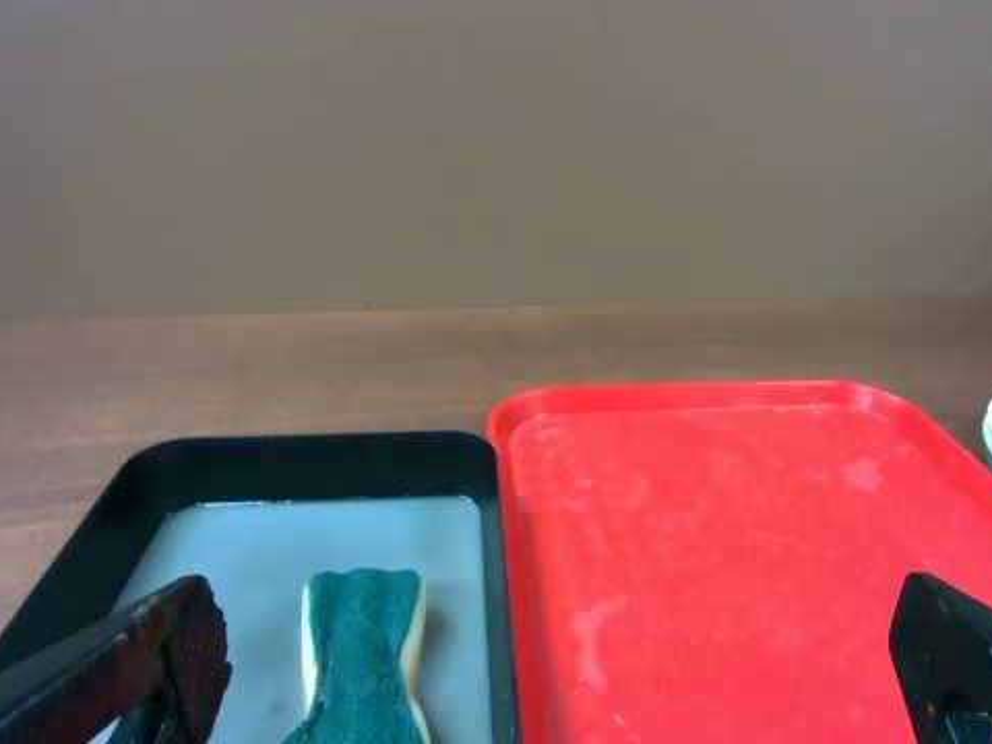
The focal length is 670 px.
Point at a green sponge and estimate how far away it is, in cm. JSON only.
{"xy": [362, 606], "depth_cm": 27.2}
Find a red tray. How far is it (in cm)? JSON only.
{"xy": [730, 509], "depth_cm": 38.2}
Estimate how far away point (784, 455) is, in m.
0.43
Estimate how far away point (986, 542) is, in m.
0.37
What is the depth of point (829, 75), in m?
0.58
